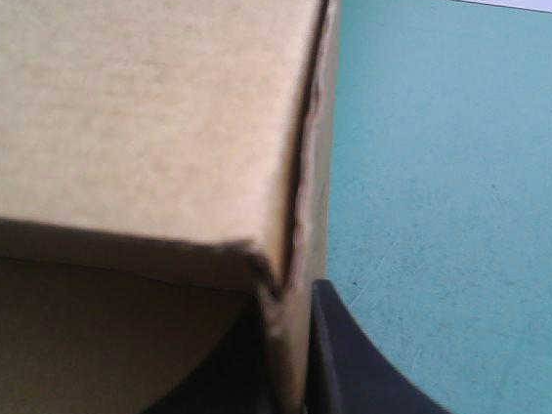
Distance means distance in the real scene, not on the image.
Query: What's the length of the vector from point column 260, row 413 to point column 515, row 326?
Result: About 23.9cm.
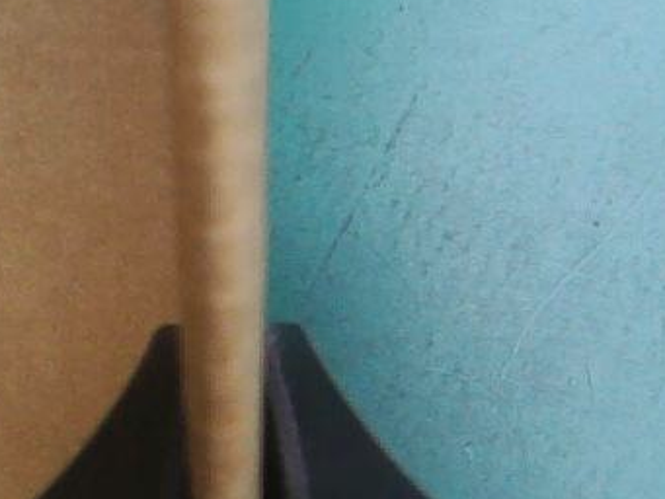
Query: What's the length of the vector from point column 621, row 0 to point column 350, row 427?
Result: About 32.8cm.
